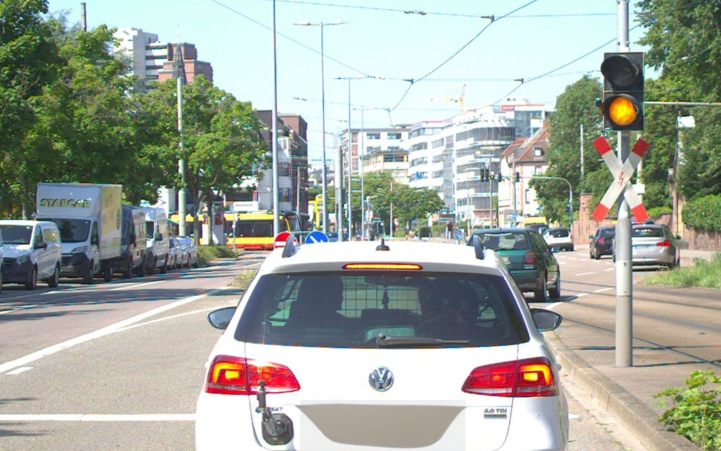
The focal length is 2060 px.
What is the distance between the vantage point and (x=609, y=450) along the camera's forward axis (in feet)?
46.4

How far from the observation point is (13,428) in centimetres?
1565

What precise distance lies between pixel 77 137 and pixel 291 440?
63.7m

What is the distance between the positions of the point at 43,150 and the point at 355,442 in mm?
62135

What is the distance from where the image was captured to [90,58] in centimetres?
6492

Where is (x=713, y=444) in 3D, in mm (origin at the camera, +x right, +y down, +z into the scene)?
(2232, 1376, 12964)

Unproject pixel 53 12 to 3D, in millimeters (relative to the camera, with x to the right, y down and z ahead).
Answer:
(-9107, -6246, 61445)

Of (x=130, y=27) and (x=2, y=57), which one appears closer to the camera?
(x=2, y=57)

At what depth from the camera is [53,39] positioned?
61907 mm

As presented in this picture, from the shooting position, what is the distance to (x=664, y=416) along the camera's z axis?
15063 millimetres

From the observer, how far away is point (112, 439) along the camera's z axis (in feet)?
48.7

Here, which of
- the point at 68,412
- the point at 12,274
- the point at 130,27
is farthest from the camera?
the point at 130,27

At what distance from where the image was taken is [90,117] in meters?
72.0

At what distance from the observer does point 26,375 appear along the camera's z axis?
21351mm

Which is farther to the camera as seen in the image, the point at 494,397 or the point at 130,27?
the point at 130,27

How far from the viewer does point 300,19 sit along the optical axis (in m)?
55.3

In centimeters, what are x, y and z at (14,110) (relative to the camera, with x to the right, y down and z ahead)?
(-1009, -332, 6045)

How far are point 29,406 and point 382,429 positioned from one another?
9.08 metres

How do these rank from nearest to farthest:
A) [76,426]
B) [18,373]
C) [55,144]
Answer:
[76,426]
[18,373]
[55,144]

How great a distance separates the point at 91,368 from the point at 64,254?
35766mm

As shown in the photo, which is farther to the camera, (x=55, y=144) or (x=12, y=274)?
(x=55, y=144)

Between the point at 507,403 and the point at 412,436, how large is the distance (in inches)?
17.7

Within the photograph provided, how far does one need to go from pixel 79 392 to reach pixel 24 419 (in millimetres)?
2674
